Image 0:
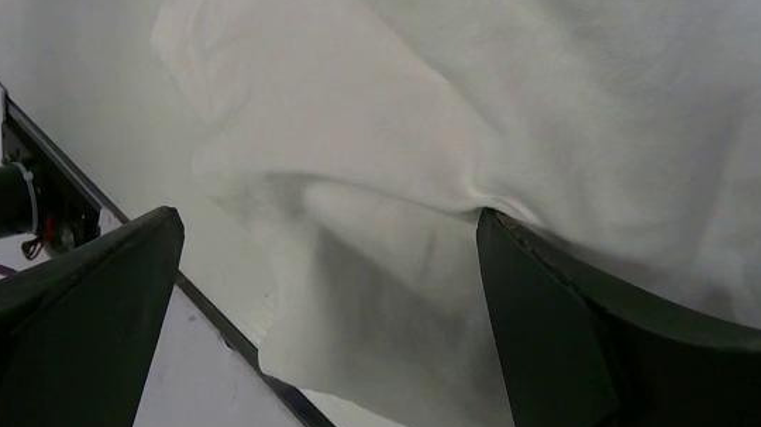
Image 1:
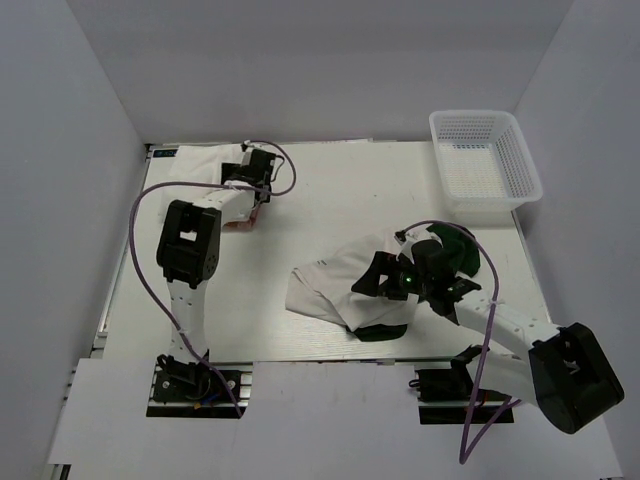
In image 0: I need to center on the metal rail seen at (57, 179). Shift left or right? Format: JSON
{"result": "left"}
